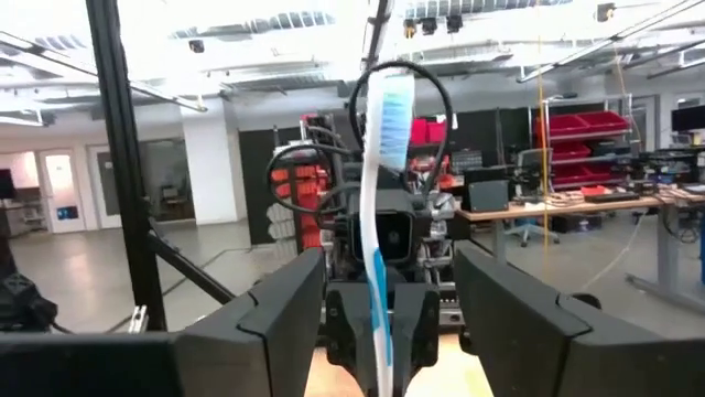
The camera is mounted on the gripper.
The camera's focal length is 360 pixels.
Seen from the camera, which is farther off, point column 315, row 34 or point column 550, row 320? Use a full sentence. Answer: In this photo, of point column 315, row 34 and point column 550, row 320, the more distant one is point column 315, row 34.
Seen from the camera, which is farther off, point column 492, row 102 or point column 209, row 17? Use a full sentence. Answer: In this photo, of point column 492, row 102 and point column 209, row 17, the more distant one is point column 492, row 102.
Seen from the camera, which is farther off, point column 621, row 223 or point column 212, row 76? Use a full sentence. Answer: In this photo, of point column 621, row 223 and point column 212, row 76, the more distant one is point column 212, row 76.
the depth at point column 453, row 19? Round it. Use a full sentence. Answer: Looking through the camera, point column 453, row 19 is about 4.2m away.
Length of the straight line joining point column 453, row 19 and point column 550, row 320? Round it. Use a full sentence. Answer: The distance from point column 453, row 19 to point column 550, row 320 is 4.8m.
